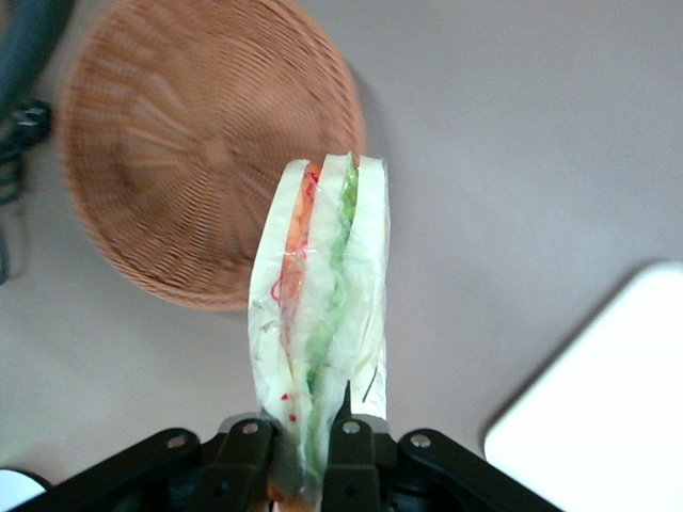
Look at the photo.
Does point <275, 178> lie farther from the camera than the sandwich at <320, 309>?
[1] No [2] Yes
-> 2
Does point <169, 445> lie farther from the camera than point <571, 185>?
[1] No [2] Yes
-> 1
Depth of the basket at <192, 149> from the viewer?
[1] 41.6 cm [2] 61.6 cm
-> 1
